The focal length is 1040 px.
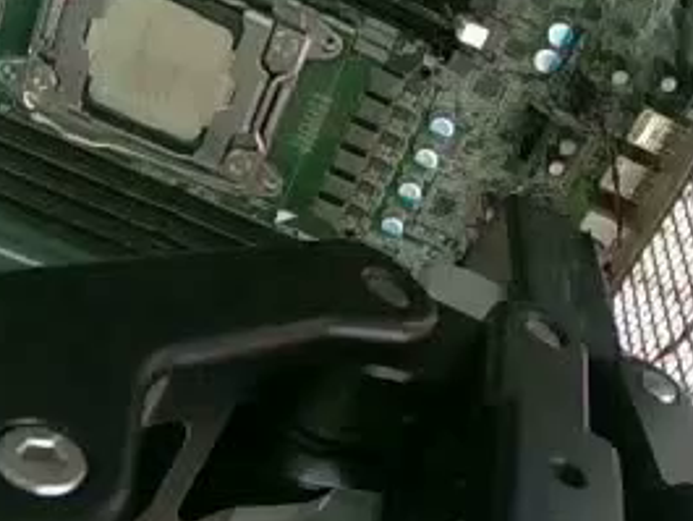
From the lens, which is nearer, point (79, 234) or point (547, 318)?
point (547, 318)

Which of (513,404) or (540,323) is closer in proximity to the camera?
(513,404)

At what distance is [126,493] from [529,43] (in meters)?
0.282

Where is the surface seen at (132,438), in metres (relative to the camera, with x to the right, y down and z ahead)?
(-0.016, 0.014, 0.082)

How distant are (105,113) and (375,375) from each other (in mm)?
269

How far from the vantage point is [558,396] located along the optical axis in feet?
0.356

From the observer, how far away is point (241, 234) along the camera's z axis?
384 mm

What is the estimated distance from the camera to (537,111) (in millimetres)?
344

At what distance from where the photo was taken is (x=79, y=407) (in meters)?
0.083

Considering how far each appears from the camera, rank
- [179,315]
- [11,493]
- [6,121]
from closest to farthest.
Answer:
[11,493] → [179,315] → [6,121]

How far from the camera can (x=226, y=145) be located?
0.362m

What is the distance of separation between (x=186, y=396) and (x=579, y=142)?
27.1 cm

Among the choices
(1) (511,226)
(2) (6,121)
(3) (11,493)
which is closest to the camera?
(3) (11,493)

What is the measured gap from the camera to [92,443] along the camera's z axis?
80 mm

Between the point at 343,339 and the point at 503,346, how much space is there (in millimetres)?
21

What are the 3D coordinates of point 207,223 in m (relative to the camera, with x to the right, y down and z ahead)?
(-0.049, -0.013, 0.382)

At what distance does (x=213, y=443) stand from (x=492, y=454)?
2.8 cm

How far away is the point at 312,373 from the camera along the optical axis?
111 millimetres

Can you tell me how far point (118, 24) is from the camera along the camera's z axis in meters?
0.344

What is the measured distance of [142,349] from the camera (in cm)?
9.2

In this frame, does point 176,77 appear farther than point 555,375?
Yes

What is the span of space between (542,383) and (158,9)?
0.260 meters

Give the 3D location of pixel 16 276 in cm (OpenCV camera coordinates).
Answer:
(-2.8, 0.1, 9.4)
